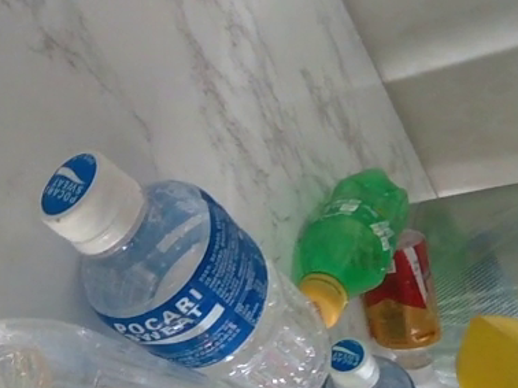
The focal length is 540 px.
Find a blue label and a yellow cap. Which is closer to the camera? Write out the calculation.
Blue label: pixel (70, 181), depth ≈ 17.8 cm
Yellow cap: pixel (319, 288), depth ≈ 33.1 cm
Compare the depths: 17.8 < 33.1
Answer: blue label
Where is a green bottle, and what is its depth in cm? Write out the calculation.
Pixel: (344, 250)
Edges: (314, 213), (384, 274)
Span in pixels = sqrt((384 - 314)^2 + (274 - 213)^2) = 93 px
Actual span ≈ 6.3 cm
Depth = focal length * actual span / span in pixels = 540 * 6.3 / 93 = 36.6 cm
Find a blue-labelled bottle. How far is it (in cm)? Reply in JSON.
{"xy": [174, 274], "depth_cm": 18.6}
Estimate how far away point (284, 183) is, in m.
0.391
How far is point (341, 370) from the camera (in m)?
0.343
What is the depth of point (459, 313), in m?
0.535
